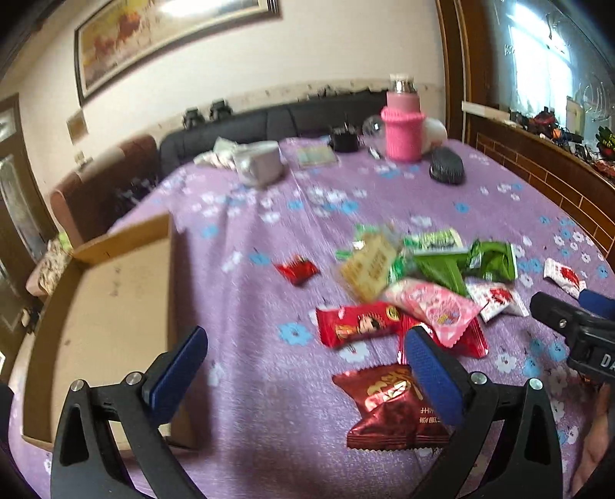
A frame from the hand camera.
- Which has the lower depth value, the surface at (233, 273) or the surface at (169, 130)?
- The surface at (233, 273)
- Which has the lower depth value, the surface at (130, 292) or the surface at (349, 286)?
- The surface at (349, 286)
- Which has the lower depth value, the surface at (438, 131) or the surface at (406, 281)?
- The surface at (406, 281)
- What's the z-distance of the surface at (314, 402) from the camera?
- ~12.8 cm
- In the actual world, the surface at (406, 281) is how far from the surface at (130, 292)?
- ~28.5 cm
